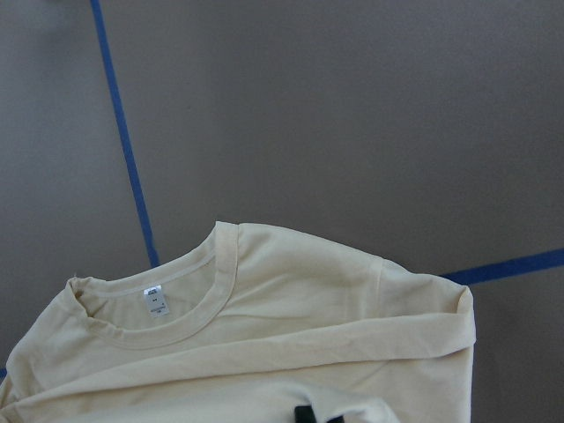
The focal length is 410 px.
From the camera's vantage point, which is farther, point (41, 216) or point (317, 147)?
point (41, 216)

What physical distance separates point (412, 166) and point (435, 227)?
0.143ft

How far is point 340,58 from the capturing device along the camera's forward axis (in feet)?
0.98

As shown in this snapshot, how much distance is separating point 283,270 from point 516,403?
17.0cm

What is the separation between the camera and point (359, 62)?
0.958 feet

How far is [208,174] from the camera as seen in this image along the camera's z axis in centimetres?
33.9

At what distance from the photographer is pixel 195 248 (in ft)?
1.13

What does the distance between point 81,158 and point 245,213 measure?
7.37 inches

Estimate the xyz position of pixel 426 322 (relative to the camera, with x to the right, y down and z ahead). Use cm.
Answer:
(9.1, 7.2, 25.9)

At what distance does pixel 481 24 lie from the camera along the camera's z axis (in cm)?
26.1

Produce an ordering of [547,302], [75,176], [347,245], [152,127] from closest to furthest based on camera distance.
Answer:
[547,302] < [347,245] < [152,127] < [75,176]

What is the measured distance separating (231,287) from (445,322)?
157mm

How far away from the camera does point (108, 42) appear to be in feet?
1.26

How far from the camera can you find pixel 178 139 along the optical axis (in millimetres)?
351

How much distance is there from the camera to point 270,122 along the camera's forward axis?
318 mm

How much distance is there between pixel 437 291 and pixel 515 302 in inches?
1.84

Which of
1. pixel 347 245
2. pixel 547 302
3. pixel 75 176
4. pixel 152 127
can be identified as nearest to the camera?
pixel 547 302

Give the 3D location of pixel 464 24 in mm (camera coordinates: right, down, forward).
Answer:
(119, -121, 265)

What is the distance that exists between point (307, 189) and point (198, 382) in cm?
18.3

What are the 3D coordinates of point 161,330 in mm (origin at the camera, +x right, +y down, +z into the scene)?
(-105, 104, 353)

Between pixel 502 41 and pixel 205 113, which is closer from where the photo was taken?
pixel 502 41

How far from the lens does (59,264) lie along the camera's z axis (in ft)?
1.33
